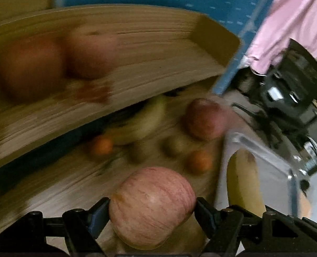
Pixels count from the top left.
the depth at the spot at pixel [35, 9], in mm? 153 millimeters
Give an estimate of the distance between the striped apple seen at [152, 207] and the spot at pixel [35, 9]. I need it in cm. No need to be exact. 22 centimeters
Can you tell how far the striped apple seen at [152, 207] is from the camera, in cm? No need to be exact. 11 centimeters
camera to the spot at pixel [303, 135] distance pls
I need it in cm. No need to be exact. 186 centimeters
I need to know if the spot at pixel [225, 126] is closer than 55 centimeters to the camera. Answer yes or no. yes
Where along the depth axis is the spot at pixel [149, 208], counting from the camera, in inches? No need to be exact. 4 inches
